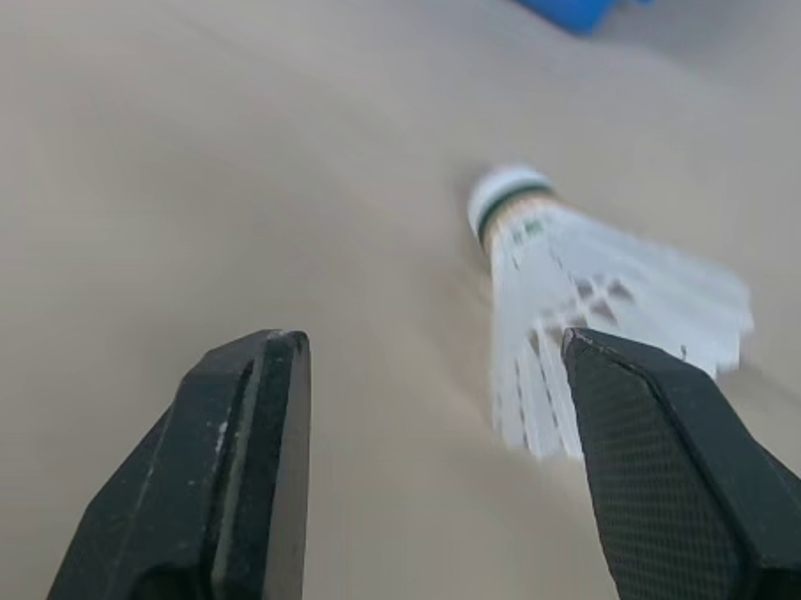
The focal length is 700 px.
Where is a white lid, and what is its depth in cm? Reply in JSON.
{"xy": [510, 179], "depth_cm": 19.4}
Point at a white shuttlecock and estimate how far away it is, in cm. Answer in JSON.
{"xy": [568, 271], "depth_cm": 17.7}
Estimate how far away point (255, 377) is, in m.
0.075
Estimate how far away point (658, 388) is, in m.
0.074
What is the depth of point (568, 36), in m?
0.287
